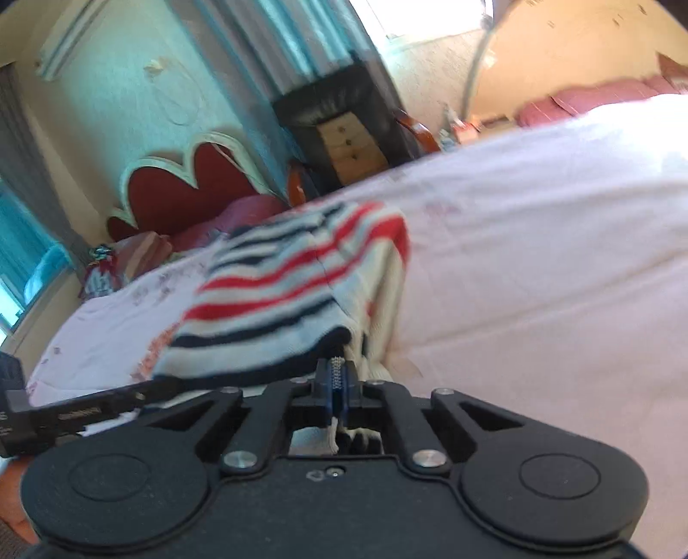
Question: Tell me the distance from the viewpoint to the surface at (466, 255).
A: 18.1 centimetres
B: 12.8 centimetres
C: 25.6 centimetres
Answer: C: 25.6 centimetres

Question: Tell me the distance from the viewpoint to the surface at (169, 309).
A: 85.7 centimetres
B: 158.4 centimetres
C: 46.4 centimetres
D: 25.1 centimetres
Answer: C: 46.4 centimetres

Question: Tell me the distance from the viewpoint to the surface at (216, 148).
A: 265.8 centimetres
B: 154.6 centimetres
Answer: B: 154.6 centimetres

Question: Tell me the distance from the viewpoint to the surface at (554, 232).
A: 43.0 centimetres
B: 22.2 centimetres
Answer: B: 22.2 centimetres

